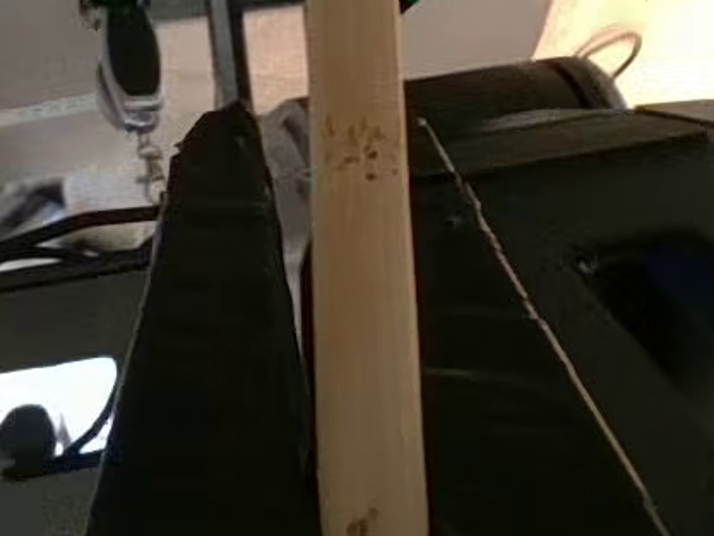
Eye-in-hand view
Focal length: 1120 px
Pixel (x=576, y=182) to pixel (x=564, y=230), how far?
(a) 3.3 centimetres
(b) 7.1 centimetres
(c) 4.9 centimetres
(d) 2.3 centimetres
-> a
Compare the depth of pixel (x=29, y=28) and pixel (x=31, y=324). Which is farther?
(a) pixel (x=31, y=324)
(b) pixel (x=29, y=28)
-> b
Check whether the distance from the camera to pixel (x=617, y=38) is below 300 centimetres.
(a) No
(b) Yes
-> b
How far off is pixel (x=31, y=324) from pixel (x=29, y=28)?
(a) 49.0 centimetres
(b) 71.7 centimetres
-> a
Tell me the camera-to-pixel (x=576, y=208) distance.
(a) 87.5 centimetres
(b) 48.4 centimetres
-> b
